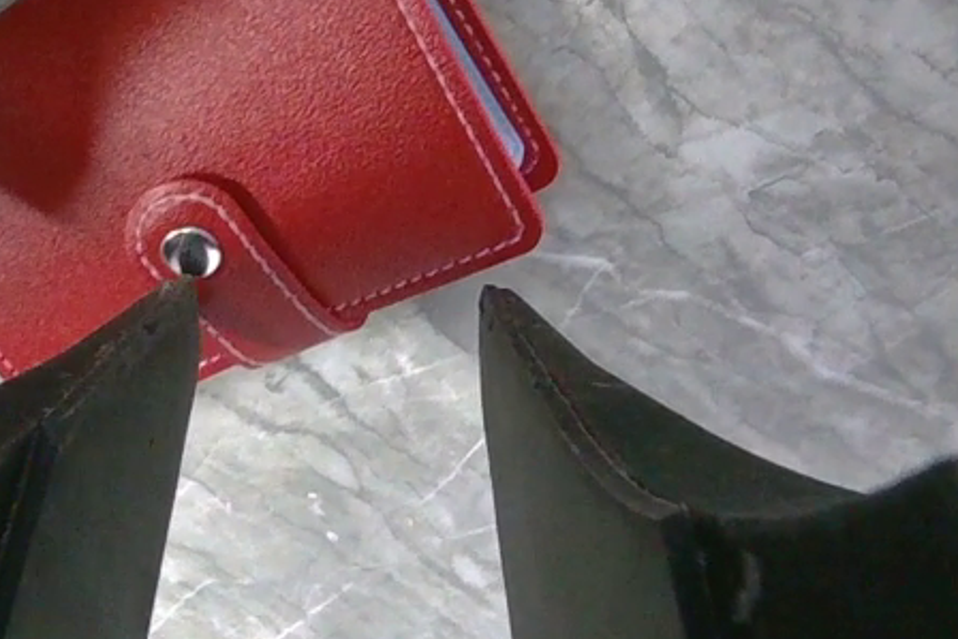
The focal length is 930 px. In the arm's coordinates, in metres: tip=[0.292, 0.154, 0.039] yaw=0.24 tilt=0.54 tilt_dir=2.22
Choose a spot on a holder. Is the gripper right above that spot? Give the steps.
Holder: at (238, 86)
Spot straight below the gripper: (339, 294)
Error right in the picture ≈ -0.015 m
Error up in the picture ≈ 0.035 m
Picture right, in the arm's axes = (cos(yaw), sin(yaw)) = (cos(0.24), sin(0.24)) = (0.971, 0.238)
Picture up, in the arm's axes = (-sin(yaw), cos(yaw)) = (-0.238, 0.971)
Move = error right × picture right + error up × picture up = -0.015 × (0.971, 0.238) + 0.035 × (-0.238, 0.971) = (-0.023, 0.030) m
New position = tip + move = (0.292, 0.154) + (-0.023, 0.030) = (0.269, 0.184) m
Length of the move = √((-0.023)² + 0.030²) = 0.038 m
Lined up (within 0.02 m)? 0.038 ≥ 0.02, so no
